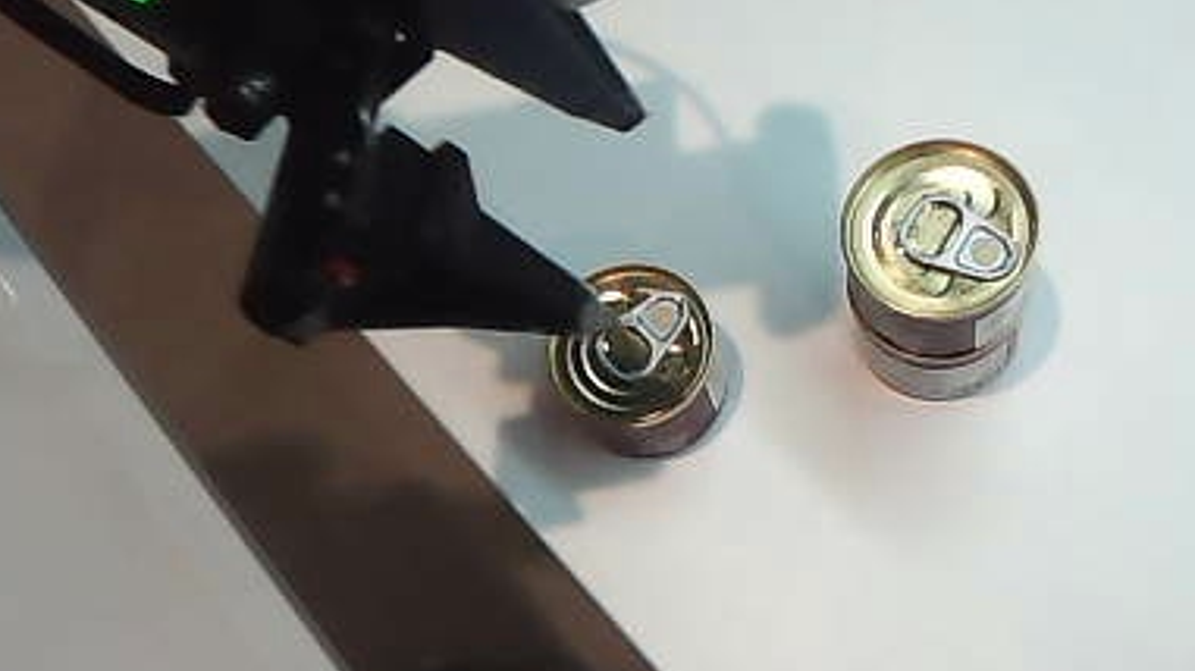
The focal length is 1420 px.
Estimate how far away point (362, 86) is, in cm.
33.0
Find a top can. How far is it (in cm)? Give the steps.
Position in the image: (939, 217)
Endpoints: (939, 142), (939, 355)
Apparent size = 355 − 142 = 213 px
Physical size ≈ 6.0 cm
Depth = focal length × physical size / apparent size = 1420 × 6.0 / 213 = 40.0 cm
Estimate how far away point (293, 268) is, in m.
0.31
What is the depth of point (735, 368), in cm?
47.1
